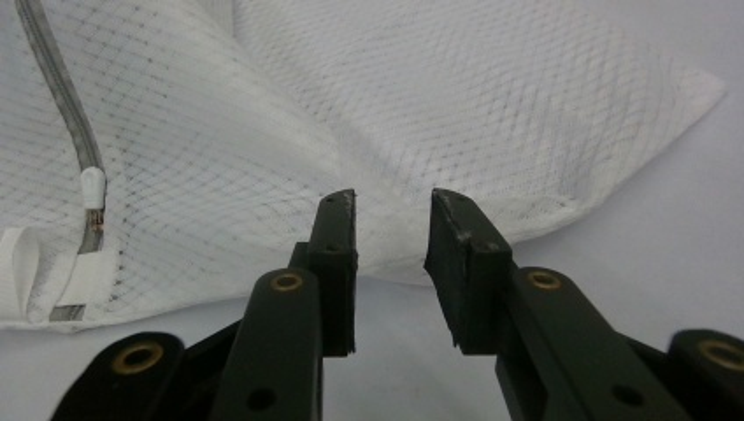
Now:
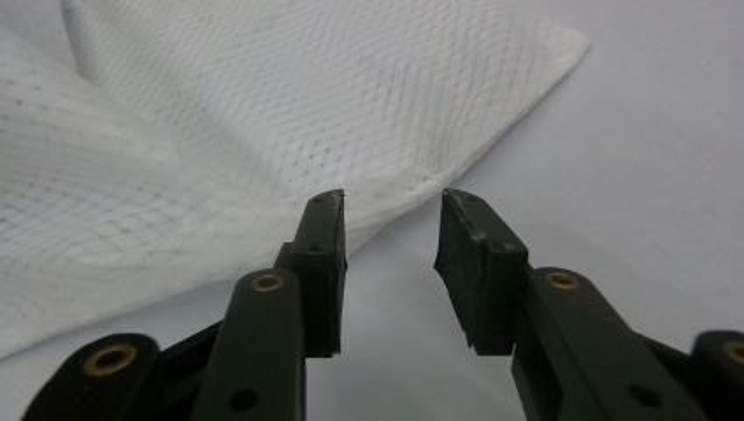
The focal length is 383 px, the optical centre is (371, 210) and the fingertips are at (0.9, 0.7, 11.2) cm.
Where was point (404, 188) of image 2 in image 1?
[543, 211]
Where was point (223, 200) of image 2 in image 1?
[371, 199]
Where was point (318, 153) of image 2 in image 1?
[446, 167]
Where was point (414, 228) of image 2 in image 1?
[548, 250]
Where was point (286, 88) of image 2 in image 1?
[412, 99]
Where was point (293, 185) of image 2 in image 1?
[422, 194]
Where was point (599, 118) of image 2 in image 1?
[734, 166]
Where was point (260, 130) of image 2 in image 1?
[388, 137]
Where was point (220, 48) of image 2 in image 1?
[343, 50]
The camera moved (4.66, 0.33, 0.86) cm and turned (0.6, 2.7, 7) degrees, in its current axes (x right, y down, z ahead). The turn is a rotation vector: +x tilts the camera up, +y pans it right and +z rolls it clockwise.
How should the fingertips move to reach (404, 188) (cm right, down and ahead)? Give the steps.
In image 1: (543, 211)
Lens distortion: small
With the camera's turn undone = (543, 211) rotated by (-0.6, -2.7, -7) degrees = (521, 195)
Parallax in x = 521 - 404 = 117 px
Pixels from centre = 521 - 371 = 150 px
Depth = (focal length * move right - pixels from centre * move ahead) / parallax = (383 * 4.66 - 150 * 0.86) / 117 = (1784.78 - 129) / 117 = 1655.78 / 117 = 14.2 cm
Right of the camera = (x - centre x) * depth / focal length = (404 - 371) * 14.2 / 383 = 1.2 cm
Down from the camera = (y - centre y) * depth / focal length = (188 - 210) * 14.2 / 383 = -0.8 cm
From the fingertips = (right, down, depth) - fingertips = (1.2, -0.8, 14.2) - (0.9, 0.7, 11.2) = (0.3, -1.5, 3.0) cm
Would closing now pinch that exact spot? no
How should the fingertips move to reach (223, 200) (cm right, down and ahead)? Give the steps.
In image 1: (371, 199)
Lens distortion: small
With the camera's turn undone = (371, 199) rotated by (-0.6, -2.7, -7) degrees = (352, 204)
Parallax in x = 352 - 223 = 129 px
Pixels from centre = 352 - 371 = -19 px
Depth = (focal length * move right - pixels from centre * move ahead) / parallax = (383 * 4.66 - (-19) * 0.86) / 129 = (1784.78 - (-16.34)) / 129 = 1801.12 / 129 = 14.0 cm
Right of the camera = (x - centre x) * depth / focal length = (223 - 371) * 14.0 / 383 = -5.4 cm
Down from the camera = (y - centre y) * depth / focal length = (200 - 210) * 14.0 / 383 = -0.4 cm
From the fingertips = (right, down, depth) - fingertips = (-5.4, -0.4, 14.0) - (0.9, 0.7, 11.2) = (-6.3, -1.1, 2.8) cm
Would closing now pinch that exact spot? no
